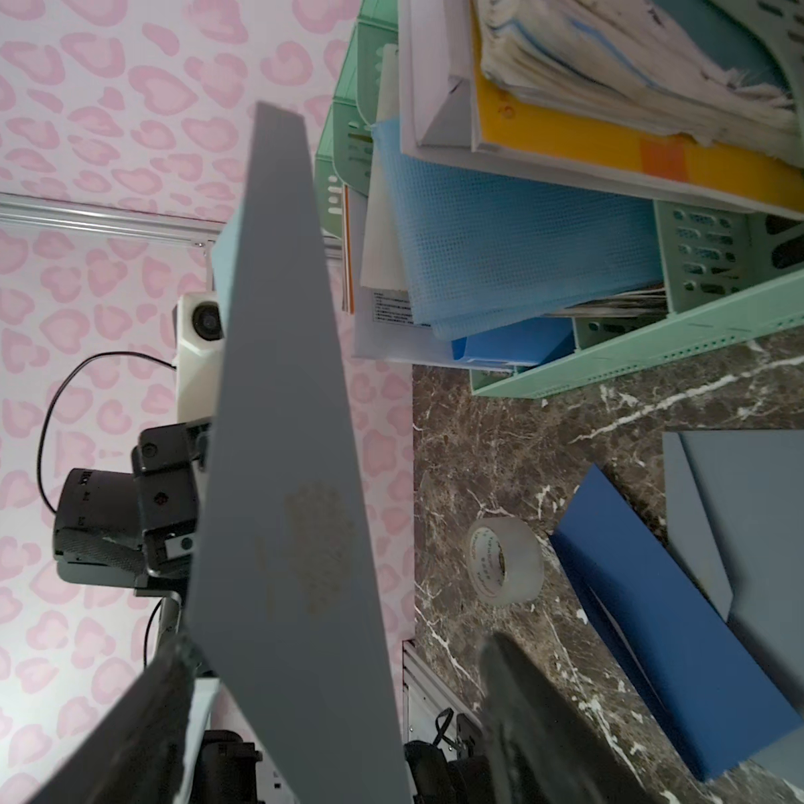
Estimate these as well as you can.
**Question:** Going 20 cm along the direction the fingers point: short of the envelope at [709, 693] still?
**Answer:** no

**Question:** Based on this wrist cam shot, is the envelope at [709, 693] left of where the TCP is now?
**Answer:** no

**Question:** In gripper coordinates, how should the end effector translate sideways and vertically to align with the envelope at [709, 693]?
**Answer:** 28.7 cm to the right, 25.4 cm down

